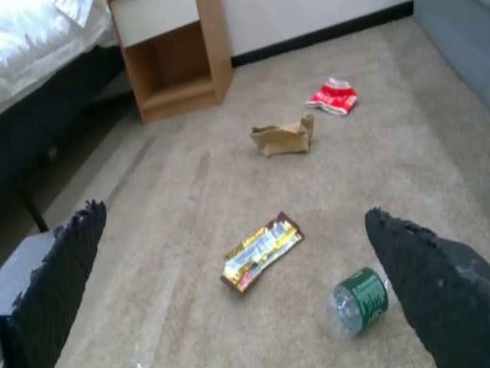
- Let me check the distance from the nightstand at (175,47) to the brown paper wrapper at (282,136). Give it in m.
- About 0.947m.
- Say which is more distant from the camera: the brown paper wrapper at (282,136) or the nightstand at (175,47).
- The nightstand, I'd say.
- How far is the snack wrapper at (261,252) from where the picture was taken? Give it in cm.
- The snack wrapper at (261,252) sits about 67.1cm away.
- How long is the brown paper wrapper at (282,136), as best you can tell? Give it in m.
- Roughly 0.167m.
